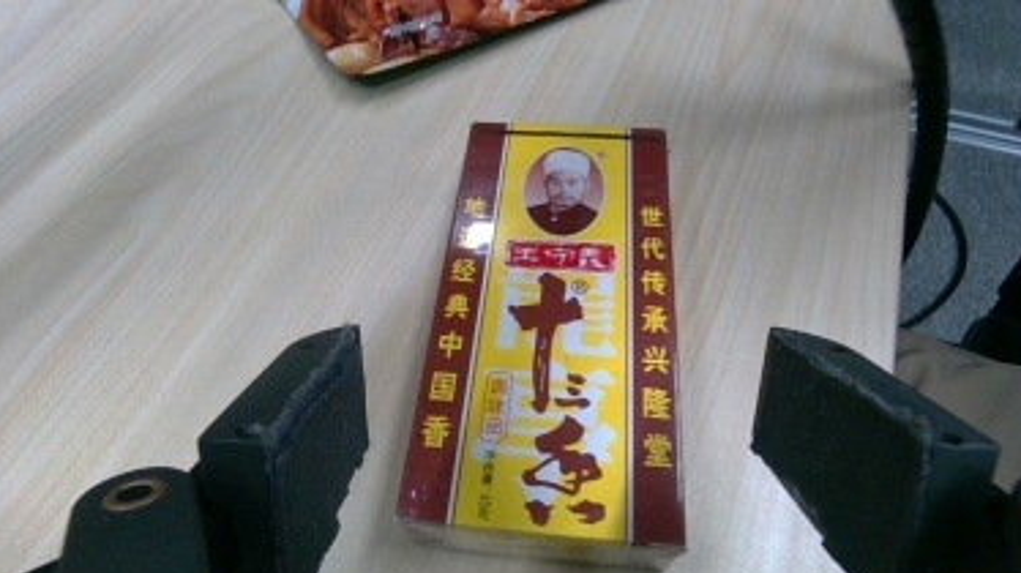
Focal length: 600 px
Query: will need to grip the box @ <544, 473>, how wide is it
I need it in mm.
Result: 57 millimeters
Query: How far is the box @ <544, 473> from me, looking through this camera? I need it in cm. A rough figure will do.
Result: 12 centimeters
